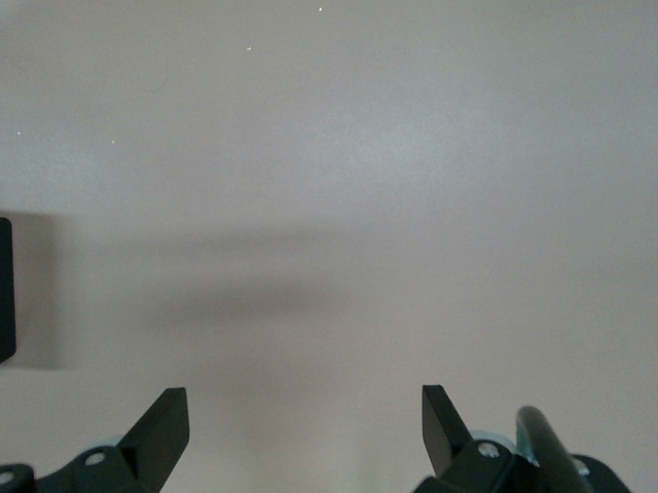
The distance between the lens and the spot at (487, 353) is 63.1 cm.
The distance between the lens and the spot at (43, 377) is 64.3 cm.
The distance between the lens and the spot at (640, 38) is 55.5 cm.
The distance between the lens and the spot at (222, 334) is 62.9 cm.
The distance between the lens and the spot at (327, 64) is 56.4 cm.
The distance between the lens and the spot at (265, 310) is 62.2 cm.
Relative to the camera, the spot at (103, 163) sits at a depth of 58.8 cm.
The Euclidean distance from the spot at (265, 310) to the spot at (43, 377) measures 38.5 cm.
